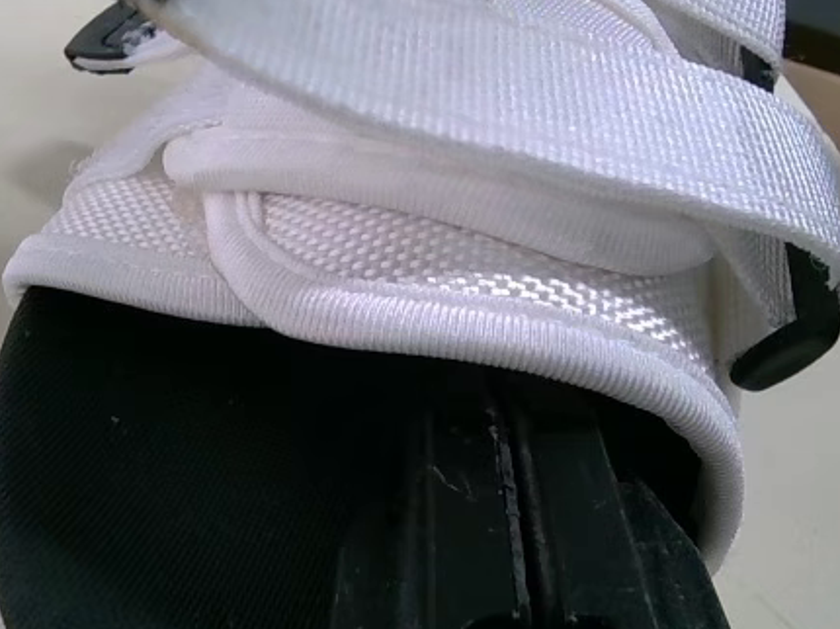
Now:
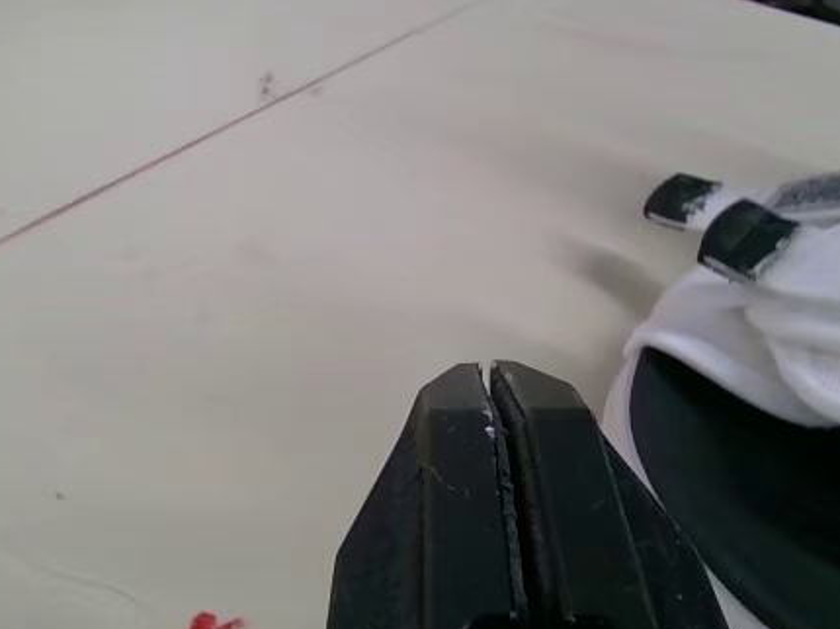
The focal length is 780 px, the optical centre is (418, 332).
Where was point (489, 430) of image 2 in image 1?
on the gripper
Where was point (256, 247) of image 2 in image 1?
out of view
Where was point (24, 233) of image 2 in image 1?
out of view
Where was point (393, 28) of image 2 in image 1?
out of view
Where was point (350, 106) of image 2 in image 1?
out of view
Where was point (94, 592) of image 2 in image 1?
out of view
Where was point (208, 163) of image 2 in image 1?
out of view
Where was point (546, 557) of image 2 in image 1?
on the gripper
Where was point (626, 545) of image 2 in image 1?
on the gripper
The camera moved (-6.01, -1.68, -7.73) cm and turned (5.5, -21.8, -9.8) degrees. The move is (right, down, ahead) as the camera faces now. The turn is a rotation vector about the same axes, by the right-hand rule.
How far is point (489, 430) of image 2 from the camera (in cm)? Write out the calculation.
Match in image 1: it moves with the camera, so can't triangulate
Depth by eye ≈ 7.5 cm
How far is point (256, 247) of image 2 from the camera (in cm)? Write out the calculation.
Match in image 1: out of view, so can't triangulate
Depth by eye ≈ 26.3 cm
